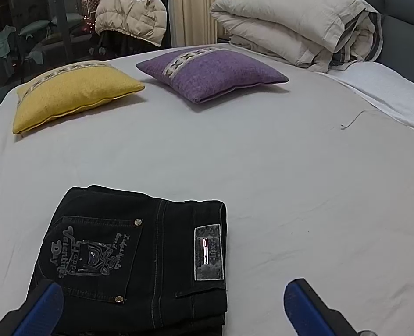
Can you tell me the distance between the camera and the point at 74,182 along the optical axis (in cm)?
45.8

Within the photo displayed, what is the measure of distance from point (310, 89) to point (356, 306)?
0.892 meters

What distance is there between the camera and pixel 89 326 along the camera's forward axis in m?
0.200

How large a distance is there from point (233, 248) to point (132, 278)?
0.161 meters

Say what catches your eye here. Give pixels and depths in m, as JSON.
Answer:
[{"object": "folded pants", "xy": [137, 265], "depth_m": 0.242}]

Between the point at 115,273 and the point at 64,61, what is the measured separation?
2603mm

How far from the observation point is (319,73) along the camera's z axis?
1.225 meters

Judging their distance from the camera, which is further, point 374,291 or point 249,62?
point 249,62

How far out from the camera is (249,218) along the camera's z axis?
401mm

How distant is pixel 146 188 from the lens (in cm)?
45.2

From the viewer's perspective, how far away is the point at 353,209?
42.9 centimetres

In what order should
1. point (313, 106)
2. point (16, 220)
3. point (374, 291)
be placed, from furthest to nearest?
1. point (313, 106)
2. point (16, 220)
3. point (374, 291)

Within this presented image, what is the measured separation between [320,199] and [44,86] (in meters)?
0.787

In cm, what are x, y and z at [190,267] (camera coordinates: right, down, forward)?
(-1.4, 9.4, 24.5)

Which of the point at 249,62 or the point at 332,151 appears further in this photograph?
the point at 249,62

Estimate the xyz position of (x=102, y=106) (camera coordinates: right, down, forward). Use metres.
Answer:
(-0.316, -0.198, 0.780)

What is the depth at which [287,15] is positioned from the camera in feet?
3.923

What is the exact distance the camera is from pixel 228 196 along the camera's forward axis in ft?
1.455
